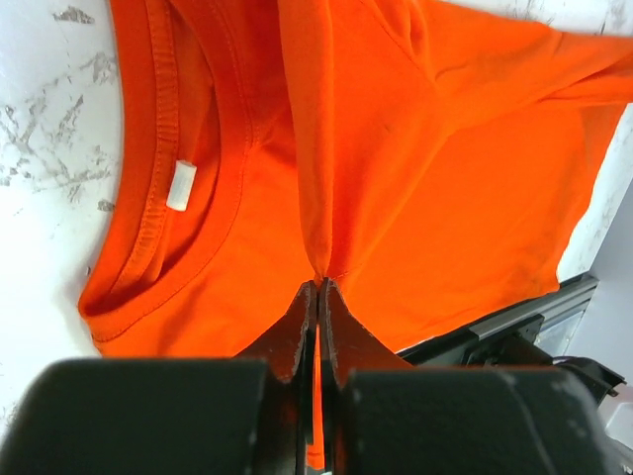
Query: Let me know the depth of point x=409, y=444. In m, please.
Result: 0.030 m, roughly.
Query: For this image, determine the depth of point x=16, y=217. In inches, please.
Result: 7.5 in.
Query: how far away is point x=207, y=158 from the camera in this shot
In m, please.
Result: Estimated at 0.228 m.
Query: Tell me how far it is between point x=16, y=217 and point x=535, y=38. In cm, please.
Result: Best guess: 40.5 cm.
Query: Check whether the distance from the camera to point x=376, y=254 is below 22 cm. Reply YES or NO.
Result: NO
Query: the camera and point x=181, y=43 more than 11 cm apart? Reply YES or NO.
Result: YES
